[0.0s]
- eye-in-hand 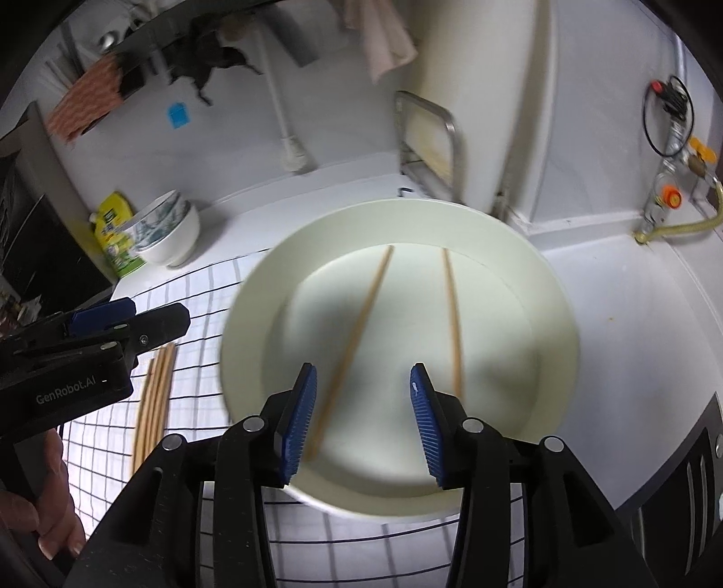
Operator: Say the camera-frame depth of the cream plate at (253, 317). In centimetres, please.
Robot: ~25.1 cm.
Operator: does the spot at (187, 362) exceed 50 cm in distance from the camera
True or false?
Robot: False.
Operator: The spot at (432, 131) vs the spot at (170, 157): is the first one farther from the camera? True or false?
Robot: False.
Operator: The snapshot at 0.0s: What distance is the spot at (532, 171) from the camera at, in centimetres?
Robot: ~24.6 cm.
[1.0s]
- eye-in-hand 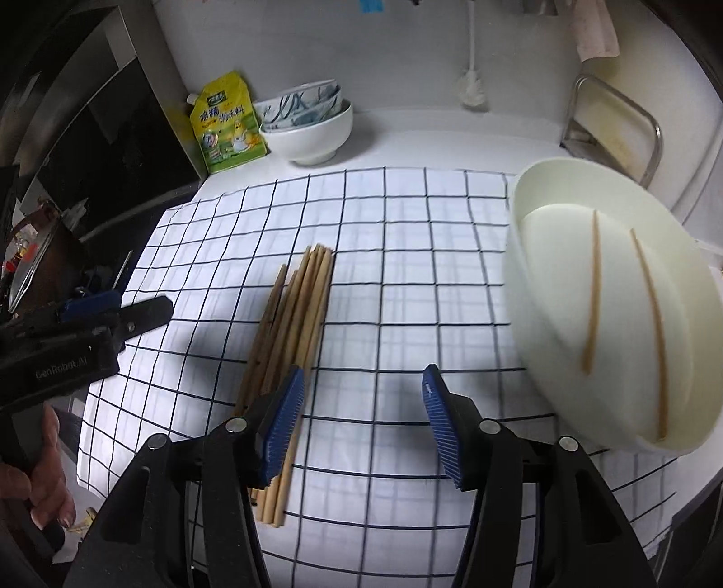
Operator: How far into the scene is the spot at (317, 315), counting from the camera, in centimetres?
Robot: ~23.5 cm.
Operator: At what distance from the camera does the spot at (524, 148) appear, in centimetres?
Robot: ~34.6 cm.
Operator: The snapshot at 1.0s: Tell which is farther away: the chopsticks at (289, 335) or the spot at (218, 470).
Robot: The chopsticks at (289, 335).
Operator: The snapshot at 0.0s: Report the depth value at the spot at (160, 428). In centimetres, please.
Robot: ~24.3 cm.
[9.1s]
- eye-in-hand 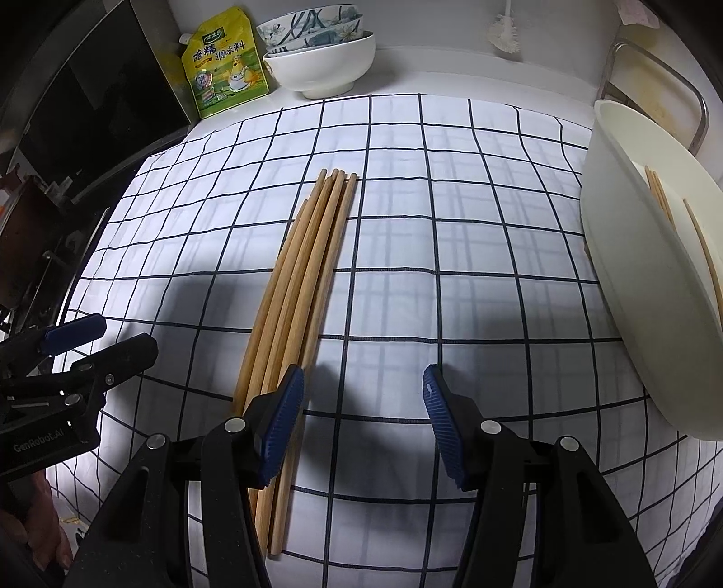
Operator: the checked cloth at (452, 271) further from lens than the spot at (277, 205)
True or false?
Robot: False.
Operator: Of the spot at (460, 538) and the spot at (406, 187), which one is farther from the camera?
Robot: The spot at (406, 187).
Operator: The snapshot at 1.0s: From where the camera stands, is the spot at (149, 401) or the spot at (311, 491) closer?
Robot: The spot at (311, 491).
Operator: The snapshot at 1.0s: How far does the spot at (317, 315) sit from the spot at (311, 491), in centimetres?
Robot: ~14.3 cm.
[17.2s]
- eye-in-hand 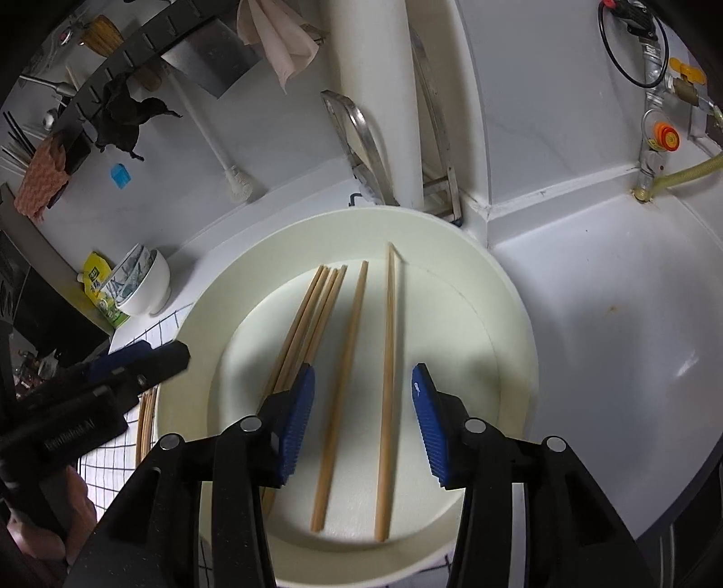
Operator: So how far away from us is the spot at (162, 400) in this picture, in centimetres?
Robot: ~18.8 cm.
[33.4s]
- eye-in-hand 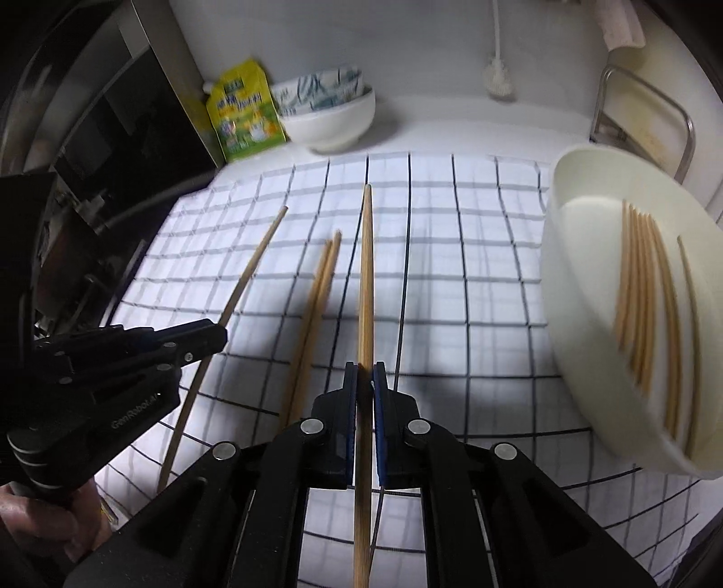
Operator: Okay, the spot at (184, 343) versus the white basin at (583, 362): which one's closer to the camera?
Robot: The white basin at (583, 362).
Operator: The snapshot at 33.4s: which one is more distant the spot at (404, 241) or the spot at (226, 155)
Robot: The spot at (226, 155).
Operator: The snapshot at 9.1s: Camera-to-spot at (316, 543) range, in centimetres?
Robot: ~9.6 cm.
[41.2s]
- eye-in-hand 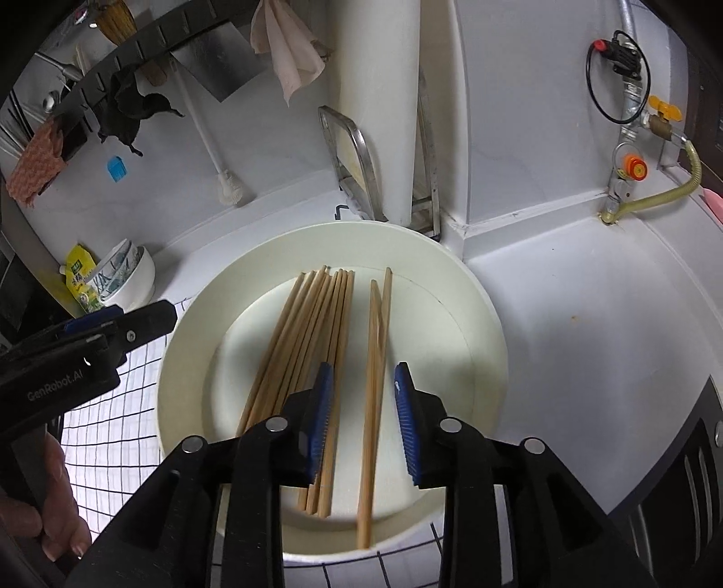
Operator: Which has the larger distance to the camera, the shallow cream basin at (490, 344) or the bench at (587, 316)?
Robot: The bench.
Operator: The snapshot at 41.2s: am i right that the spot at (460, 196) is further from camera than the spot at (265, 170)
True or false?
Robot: False.
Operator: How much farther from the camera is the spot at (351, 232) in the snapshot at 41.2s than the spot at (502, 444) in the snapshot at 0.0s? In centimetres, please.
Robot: 21.0 cm.
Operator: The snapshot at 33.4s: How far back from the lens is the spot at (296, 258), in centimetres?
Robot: ~24.9 cm.
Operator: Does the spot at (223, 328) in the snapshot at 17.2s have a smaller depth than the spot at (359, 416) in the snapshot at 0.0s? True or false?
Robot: False.
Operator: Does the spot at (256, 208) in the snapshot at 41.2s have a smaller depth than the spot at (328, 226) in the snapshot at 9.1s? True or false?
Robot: False.
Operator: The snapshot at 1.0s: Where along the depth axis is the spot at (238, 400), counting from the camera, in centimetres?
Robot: ~20.4 cm.
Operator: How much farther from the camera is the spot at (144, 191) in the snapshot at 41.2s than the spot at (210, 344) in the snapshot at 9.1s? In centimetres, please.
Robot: 20.4 cm.
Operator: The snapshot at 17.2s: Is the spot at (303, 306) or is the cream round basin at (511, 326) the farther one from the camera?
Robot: The spot at (303, 306).
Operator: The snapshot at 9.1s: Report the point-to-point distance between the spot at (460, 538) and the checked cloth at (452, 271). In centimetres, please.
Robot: ~14.0 cm.
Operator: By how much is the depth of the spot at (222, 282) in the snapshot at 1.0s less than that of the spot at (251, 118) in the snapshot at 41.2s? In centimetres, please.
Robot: 6.3 cm.
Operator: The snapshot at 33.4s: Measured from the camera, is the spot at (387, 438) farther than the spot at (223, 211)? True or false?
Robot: False.
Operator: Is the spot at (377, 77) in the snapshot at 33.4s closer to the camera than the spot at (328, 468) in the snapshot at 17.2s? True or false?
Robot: False.
